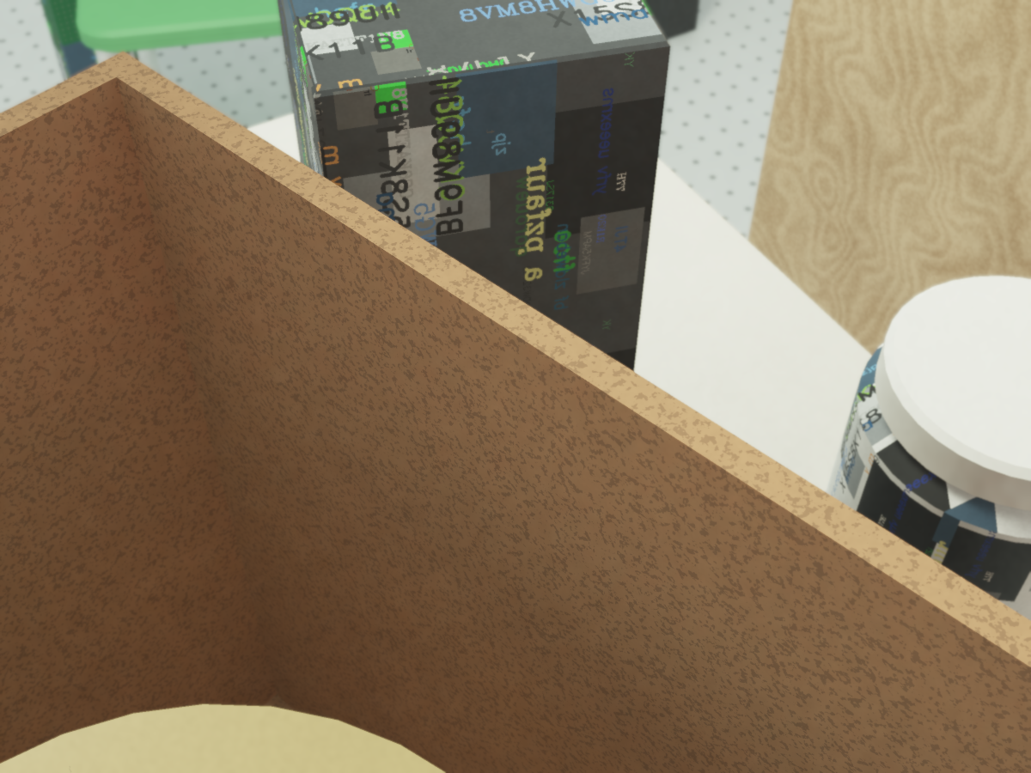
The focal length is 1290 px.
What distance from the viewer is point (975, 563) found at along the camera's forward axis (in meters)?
0.33

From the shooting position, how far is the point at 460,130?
0.26m

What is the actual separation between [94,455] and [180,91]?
0.09 m

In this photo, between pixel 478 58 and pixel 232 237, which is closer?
pixel 232 237

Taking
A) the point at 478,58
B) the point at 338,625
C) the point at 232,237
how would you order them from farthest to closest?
1. the point at 338,625
2. the point at 478,58
3. the point at 232,237

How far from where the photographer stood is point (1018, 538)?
0.32 metres

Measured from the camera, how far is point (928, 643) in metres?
0.16

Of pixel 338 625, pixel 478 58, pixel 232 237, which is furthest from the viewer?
pixel 338 625

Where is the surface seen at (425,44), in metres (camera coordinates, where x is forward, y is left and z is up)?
(0.253, 0.018, 0.067)

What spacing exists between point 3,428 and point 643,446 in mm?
135

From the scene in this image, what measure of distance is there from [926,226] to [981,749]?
58.5 cm

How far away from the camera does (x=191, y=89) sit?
220.5 centimetres

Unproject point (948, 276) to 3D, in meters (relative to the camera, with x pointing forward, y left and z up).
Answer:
(0.707, -0.238, 0.061)

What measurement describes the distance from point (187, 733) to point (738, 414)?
1.053ft

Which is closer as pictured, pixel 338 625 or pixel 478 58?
pixel 478 58

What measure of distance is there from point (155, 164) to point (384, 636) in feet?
0.39

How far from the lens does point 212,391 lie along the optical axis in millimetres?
279

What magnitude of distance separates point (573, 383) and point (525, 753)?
0.12 metres

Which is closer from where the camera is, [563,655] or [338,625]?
[563,655]

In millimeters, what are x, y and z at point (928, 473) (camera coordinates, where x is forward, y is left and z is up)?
(327, -105, -22)

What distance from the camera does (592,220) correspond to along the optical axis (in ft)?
0.93

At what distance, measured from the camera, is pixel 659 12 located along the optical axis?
2.30 meters

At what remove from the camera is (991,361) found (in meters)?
0.33
